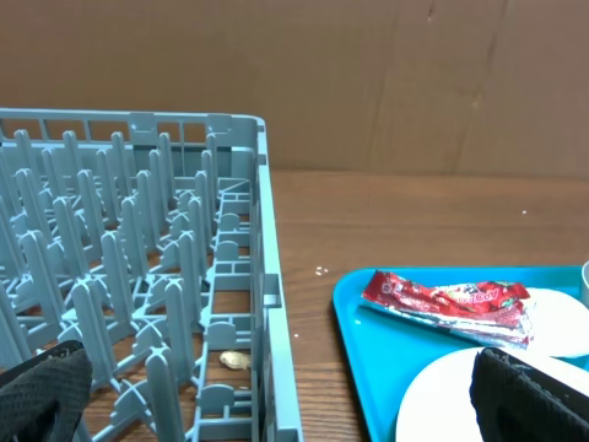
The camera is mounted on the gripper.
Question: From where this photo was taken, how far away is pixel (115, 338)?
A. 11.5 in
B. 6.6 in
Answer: A. 11.5 in

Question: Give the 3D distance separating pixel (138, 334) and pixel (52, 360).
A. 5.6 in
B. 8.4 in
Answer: B. 8.4 in

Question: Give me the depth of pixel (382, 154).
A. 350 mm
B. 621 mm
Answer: B. 621 mm

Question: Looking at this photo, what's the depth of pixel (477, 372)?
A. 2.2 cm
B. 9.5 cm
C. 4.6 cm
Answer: B. 9.5 cm

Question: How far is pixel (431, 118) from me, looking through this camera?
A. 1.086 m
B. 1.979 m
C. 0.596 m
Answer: C. 0.596 m

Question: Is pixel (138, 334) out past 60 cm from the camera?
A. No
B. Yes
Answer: A. No

